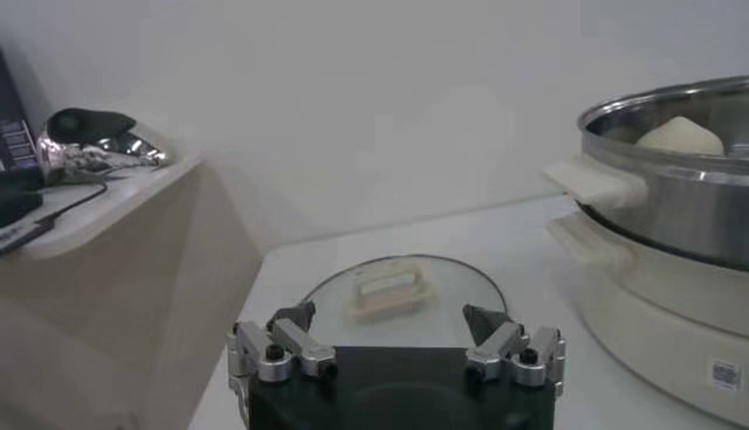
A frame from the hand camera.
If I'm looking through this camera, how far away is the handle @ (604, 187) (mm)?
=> 285 mm
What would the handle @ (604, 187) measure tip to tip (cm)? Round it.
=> 8 cm
